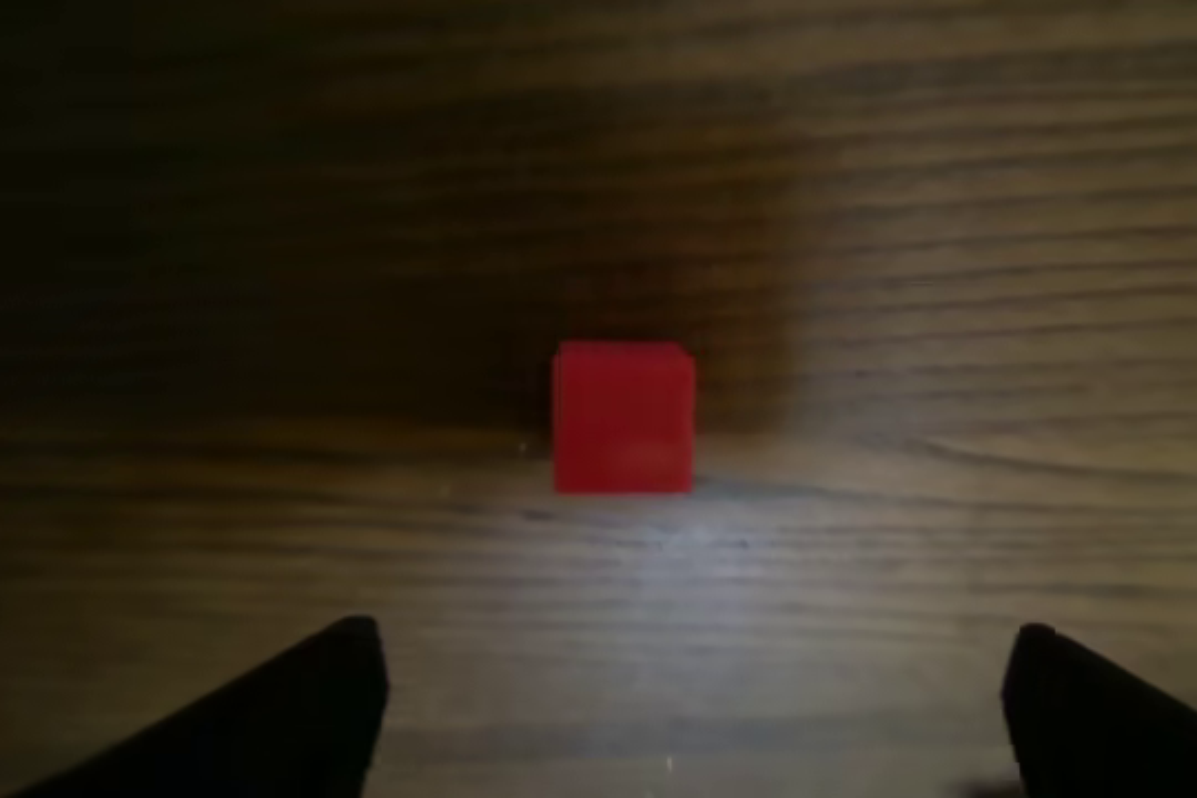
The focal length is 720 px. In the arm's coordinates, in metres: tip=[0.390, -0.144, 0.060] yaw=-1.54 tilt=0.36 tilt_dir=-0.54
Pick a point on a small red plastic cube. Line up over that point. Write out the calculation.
Small red plastic cube: pixel (623, 384)
Where the gripper would land: (644, 509)
Gap right in the image ≈ -0.006 m
Gap up in the image ≈ 0.033 m
Image right, in the arm's axes = (cos(yaw), sin(yaw)) = (cos(-1.54), sin(-1.54)) = (0.031, -1.000)
Image up, in the arm's axes = (-sin(yaw), cos(yaw)) = (1.000, 0.031)
Move = gap right · image right + gap up · image up = -0.006 · (0.031, -1.000) + 0.033 · (1.000, 0.031) = (0.033, 0.007) m
Target = tip + move = (0.390, -0.144) + (0.033, 0.007) = (0.423, -0.137) m
Distance to move = √(0.033² + 0.007²) = 0.034 m
Already lined up (within 0.02 m)? 0.034 ≥ 0.02, so no
